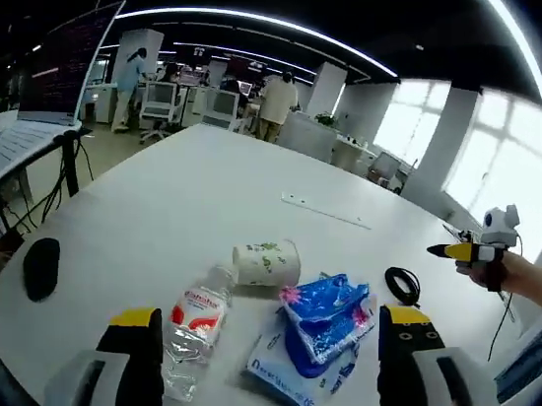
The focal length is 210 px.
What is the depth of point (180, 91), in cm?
269.5
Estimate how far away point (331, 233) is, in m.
0.487
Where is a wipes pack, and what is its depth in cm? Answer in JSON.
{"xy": [315, 333], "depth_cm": 21.7}
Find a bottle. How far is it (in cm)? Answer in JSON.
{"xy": [190, 330], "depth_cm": 15.5}
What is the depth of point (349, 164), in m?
3.344
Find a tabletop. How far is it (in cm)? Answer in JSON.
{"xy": [195, 181], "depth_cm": 47.5}
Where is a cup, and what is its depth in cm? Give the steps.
Position in the image: (266, 262)
Edges: (233, 269), (299, 261)
Size in pixels = √((299 - 233)² + (269 - 261)²) = 66 px
Physical size ≈ 8.7 cm
Depth = focal length · physical size / size in pixels = 210 · 8.7 / 66 = 27.7 cm
